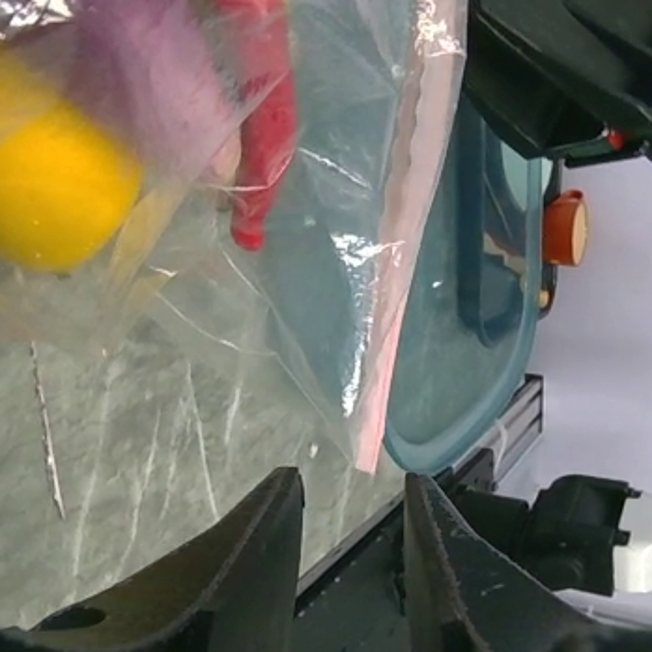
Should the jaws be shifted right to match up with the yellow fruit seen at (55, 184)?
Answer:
no
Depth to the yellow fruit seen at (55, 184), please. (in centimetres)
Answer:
18.8 cm
